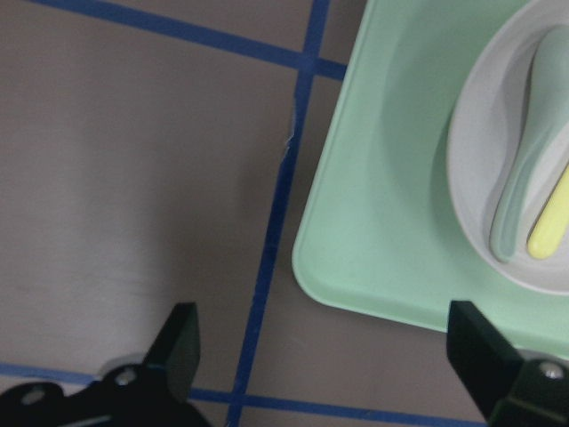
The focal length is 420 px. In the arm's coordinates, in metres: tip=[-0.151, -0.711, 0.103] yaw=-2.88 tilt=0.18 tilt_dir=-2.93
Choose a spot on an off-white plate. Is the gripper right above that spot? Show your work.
Off-white plate: pixel (486, 124)
Spot straight below the gripper: (285, 241)
Error right in the picture ≈ 0.119 m
Error up in the picture ≈ 0.067 m
Picture right, in the arm's axes = (cos(yaw), sin(yaw)) = (cos(-2.88), sin(-2.88)) = (-0.966, -0.259)
Picture up, in the arm's axes = (-sin(yaw), cos(yaw)) = (0.259, -0.966)
Move = error right × picture right + error up × picture up = 0.119 × (-0.966, -0.259) + 0.067 × (0.259, -0.966) = (-0.098, -0.096) m
Goal = tip + move = (-0.151, -0.711) + (-0.098, -0.096) = (-0.249, -0.807) m
Distance to move = √((-0.098)² + (-0.096)²) = 0.137 m
Lined up (within 0.02 m)? 0.137 ≥ 0.02, so no
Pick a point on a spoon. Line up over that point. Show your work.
Spoon: pixel (548, 107)
Spot straight below the gripper: (285, 241)
Error right in the picture ≈ 0.153 m
Error up in the picture ≈ 0.077 m
Picture right, in the arm's axes = (cos(yaw), sin(yaw)) = (cos(-2.88), sin(-2.88)) = (-0.966, -0.259)
Picture up, in the arm's axes = (-sin(yaw), cos(yaw)) = (0.259, -0.966)
Move = error right × picture right + error up × picture up = 0.153 × (-0.966, -0.259) + 0.077 × (0.259, -0.966) = (-0.128, -0.114) m
Goal = tip + move = (-0.151, -0.711) + (-0.128, -0.114) = (-0.279, -0.825) m
Distance to move = √((-0.128)² + (-0.114)²) = 0.171 m
Lined up before the move (within 0.02 m)? 0.171 ≥ 0.02, so no
